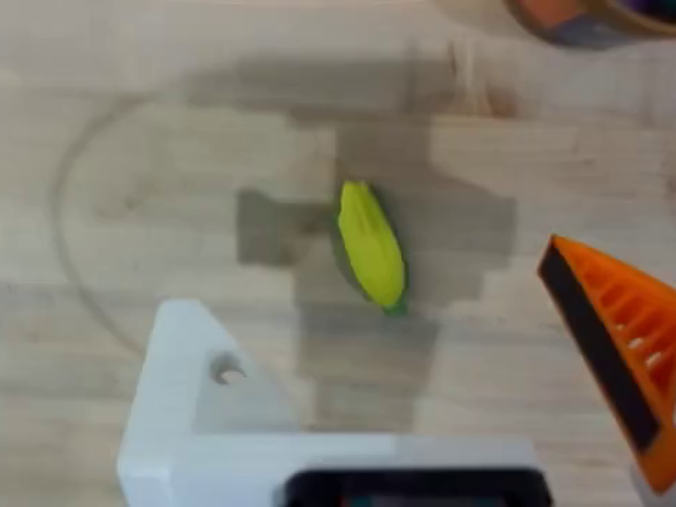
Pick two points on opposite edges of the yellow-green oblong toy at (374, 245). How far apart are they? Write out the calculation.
True span ≈ 3.5 cm
Edges: (346, 258), (396, 237)
Apparent span = √((396 - 346)² + (258 - 237)²) = 54 px
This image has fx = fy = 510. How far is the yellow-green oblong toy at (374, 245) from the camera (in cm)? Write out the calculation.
Depth = focal length · true span / apparent span = 510 · 3.5 / 54 = 33.1 cm
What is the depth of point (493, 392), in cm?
37.1
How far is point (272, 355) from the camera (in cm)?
36.7
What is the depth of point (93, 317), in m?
0.361
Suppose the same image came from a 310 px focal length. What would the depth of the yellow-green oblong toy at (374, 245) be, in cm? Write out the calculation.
Depth = focal length · true span / apparent span = 310 · 3.5 / 54 = 20.1 cm
